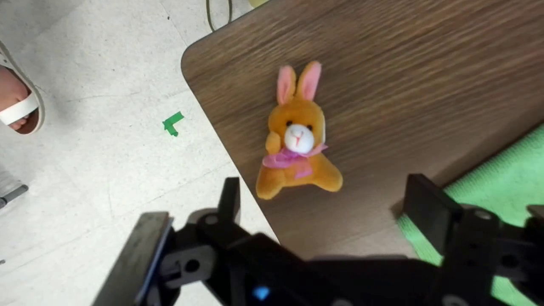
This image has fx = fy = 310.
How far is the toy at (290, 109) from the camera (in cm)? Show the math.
Actual span ≈ 7.6 cm
Edge pixels: (285, 66), (299, 184)
Span in the image = √((299 - 285)² + (184 - 66)²) = 119 px
Distance = focal length · actual span / span in the image = 310 · 7.6 / 119 = 19.8 cm
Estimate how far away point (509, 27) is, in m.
0.180
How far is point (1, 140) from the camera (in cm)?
105.6
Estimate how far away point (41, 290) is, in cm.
132.2
